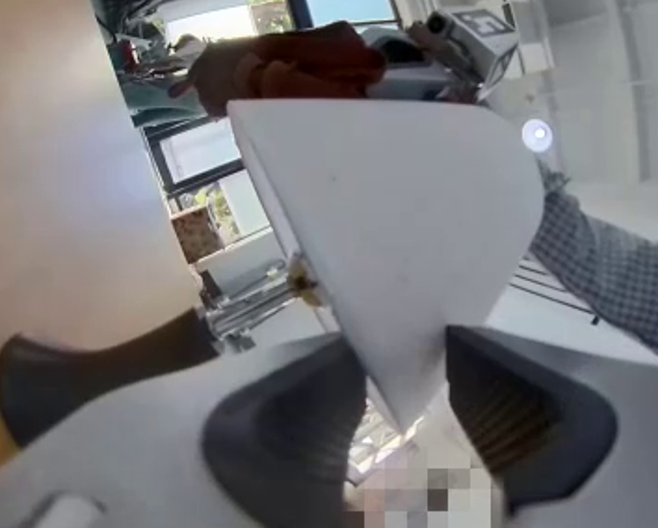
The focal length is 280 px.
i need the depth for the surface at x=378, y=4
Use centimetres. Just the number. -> 331.3
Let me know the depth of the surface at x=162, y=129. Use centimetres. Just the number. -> 301.9
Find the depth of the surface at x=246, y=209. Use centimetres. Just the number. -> 376.4
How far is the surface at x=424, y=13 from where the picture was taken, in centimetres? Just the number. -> 318.7
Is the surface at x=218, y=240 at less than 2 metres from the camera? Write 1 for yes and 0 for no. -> 0
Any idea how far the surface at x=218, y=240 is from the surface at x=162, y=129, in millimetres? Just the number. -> 1506
